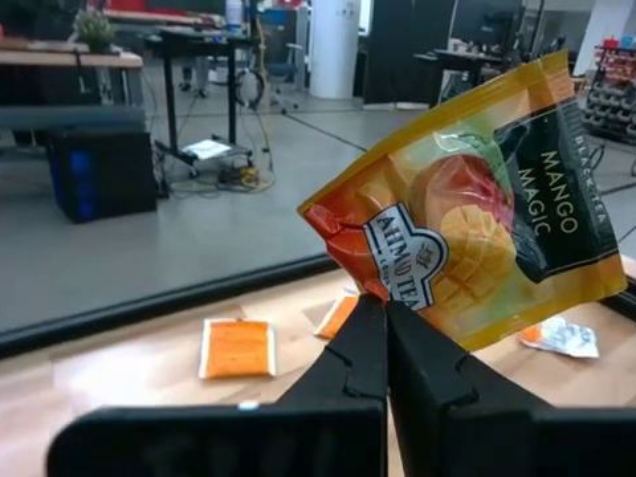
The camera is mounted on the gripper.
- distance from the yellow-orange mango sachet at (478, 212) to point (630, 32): 5.04 m
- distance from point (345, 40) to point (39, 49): 3.42 m
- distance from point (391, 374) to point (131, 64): 2.96 m
